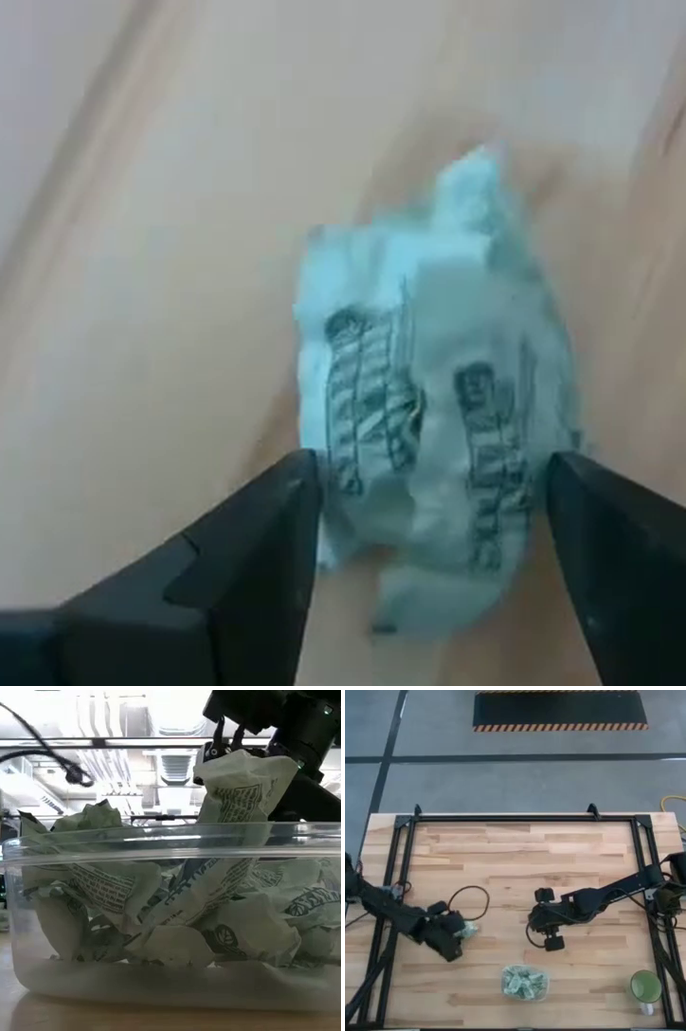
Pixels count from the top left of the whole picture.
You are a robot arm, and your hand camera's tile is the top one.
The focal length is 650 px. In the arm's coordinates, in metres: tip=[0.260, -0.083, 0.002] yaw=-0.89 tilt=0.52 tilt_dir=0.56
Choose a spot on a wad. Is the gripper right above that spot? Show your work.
Wad: pixel (330, 490)
Spot straight below the gripper: (437, 479)
Gap right in the image: about -0.018 m
Gap up in the image: about -0.002 m
Image right, in the arm's axes = (cos(yaw), sin(yaw)) = (cos(-0.89), sin(-0.89)) = (0.629, -0.777)
Image up, in the arm's axes = (-sin(yaw), cos(yaw)) = (0.777, 0.629)
Move = gap right * image right + gap up * image up = -0.018 * (0.629, -0.777) + (-0.002) * (0.777, 0.629) = (-0.013, 0.013) m
New position = tip + move = (0.260, -0.083) + (-0.013, 0.013) = (0.247, -0.070) m
Distance to move = sqrt((-0.013)^2 + 0.013^2) = 0.018 m
Lined up (within 0.02 m)? 0.018 < 0.02, so yes
